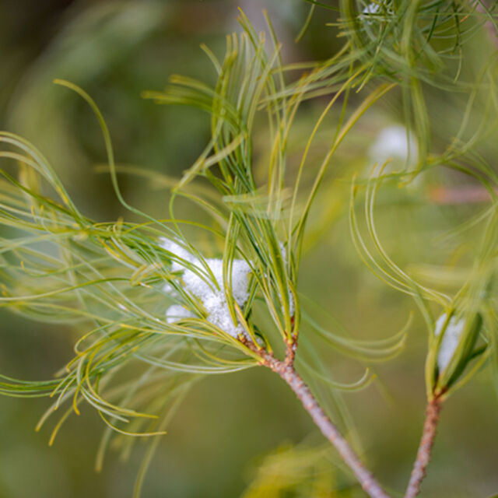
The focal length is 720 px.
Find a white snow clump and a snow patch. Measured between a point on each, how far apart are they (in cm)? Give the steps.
White snow clump: pixel (208, 288), depth ≈ 25.4 cm
Snow patch: pixel (448, 338), depth ≈ 25.4 cm
Gap across the image ≈ 8.6 cm
Depth gap = 25.4 − 25.4 = 0.0 cm
Distance = √(gap across the image² + depth gap²) = √(8.6² + 0.0²) = 8.6 cm
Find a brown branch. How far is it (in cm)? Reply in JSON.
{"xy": [425, 447], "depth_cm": 23.0}
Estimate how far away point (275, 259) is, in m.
0.23
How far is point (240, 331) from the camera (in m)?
0.24
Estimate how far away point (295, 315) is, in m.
0.24
